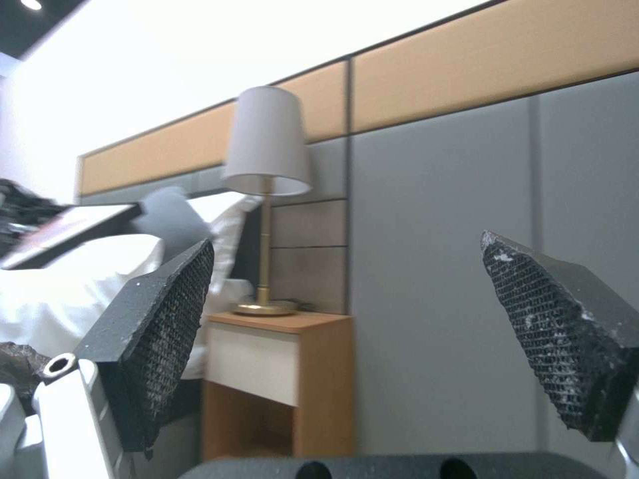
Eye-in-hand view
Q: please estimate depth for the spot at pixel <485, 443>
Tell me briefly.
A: Approximately 75.3 centimetres.
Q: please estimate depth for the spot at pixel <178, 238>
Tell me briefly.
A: Approximately 94.8 centimetres.
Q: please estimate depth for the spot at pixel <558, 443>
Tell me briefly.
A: Approximately 67.2 centimetres.
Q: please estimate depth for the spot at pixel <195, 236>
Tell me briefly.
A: Approximately 98.5 centimetres.
